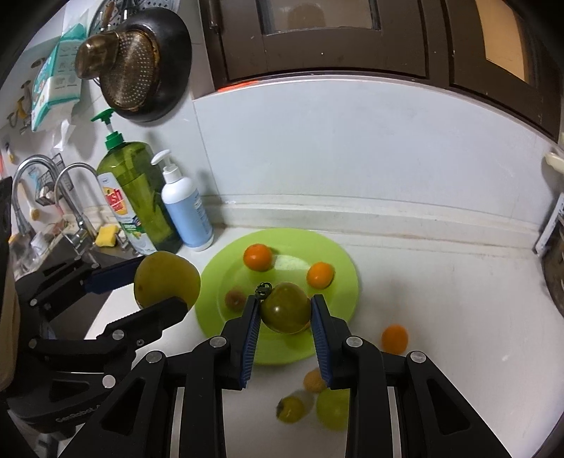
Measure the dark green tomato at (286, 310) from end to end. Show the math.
Actual size ≈ 2.6 cm
Opposite edges: (271, 329), (303, 291)
Size in pixels = √((303 - 271)² + (329 - 291)²) = 50 px
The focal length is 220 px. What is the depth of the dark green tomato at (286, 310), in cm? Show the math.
Depth = focal length · actual size / size in pixels = 220 · 2.6 / 50 = 11.4 cm
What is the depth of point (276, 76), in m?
0.27
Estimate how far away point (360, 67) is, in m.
0.24
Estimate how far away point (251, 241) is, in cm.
34.7
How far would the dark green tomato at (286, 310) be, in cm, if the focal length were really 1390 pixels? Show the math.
Depth = focal length · actual size / size in pixels = 1390 · 2.6 / 50 = 72.3 cm
